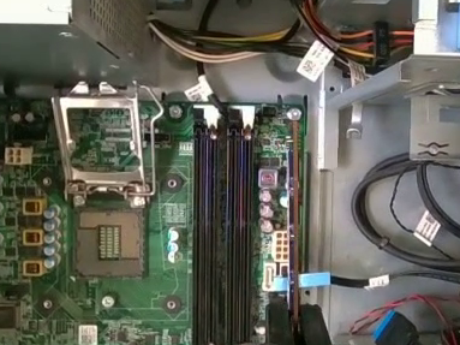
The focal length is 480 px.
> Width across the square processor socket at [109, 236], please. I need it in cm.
4.0 cm.
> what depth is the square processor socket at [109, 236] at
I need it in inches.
11.3 in.
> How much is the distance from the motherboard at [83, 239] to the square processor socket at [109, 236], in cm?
1.6 cm.
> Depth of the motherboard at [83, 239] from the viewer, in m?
0.285 m.
